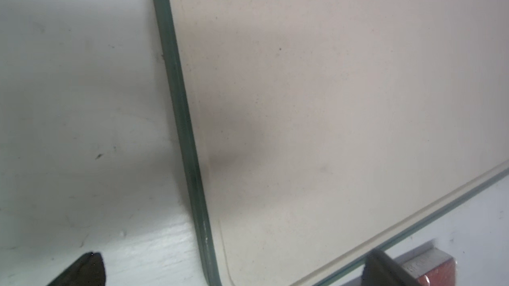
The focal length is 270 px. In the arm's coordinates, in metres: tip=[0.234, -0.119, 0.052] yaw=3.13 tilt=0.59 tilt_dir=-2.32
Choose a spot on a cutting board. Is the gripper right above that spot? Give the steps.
Cutting board: pixel (355, 1)
Going straight down, the gripper lands at: (200, 215)
Gap right in the picture ≈ 0.098 m
Gap up in the picture ≈ 0.109 m
Picture right, in the arm's axes = (cos(yaw), sin(yaw)) = (cos(3.13), sin(3.13)) = (-1.000, 0.012)
Picture up, in the arm's axes = (-sin(yaw), cos(yaw)) = (-0.012, -1.000)
Move = gap right · picture right + gap up · picture up = 0.098 · (-1.000, 0.012) + 0.109 · (-0.012, -1.000) = (-0.099, -0.108) m
New position = tip + move = (0.234, -0.119) + (-0.099, -0.108) = (0.135, -0.227) m
Distance to move = √((-0.099)² + (-0.108)²) = 0.147 m
Lined up (within 0.02 m)? 0.147 ≥ 0.02, so no
